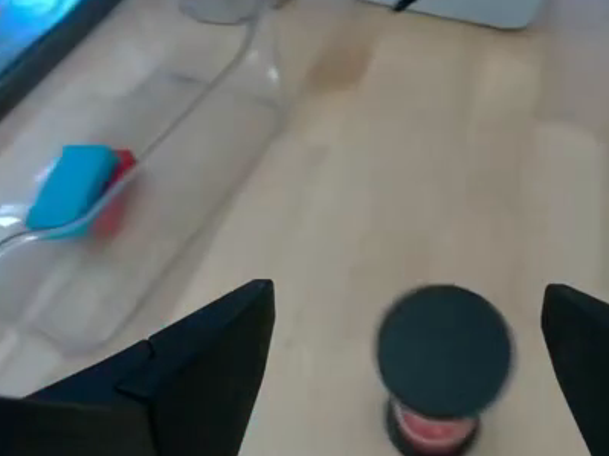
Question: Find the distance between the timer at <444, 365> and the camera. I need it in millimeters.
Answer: Roughly 156 millimeters.

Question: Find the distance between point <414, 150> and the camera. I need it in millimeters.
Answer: Roughly 347 millimeters.

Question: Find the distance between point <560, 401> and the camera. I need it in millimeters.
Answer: Roughly 233 millimeters.

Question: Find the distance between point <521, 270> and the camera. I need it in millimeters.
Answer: Roughly 278 millimeters.

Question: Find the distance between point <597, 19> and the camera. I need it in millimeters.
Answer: Roughly 403 millimeters.

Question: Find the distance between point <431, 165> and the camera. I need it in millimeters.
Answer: Roughly 336 millimeters.

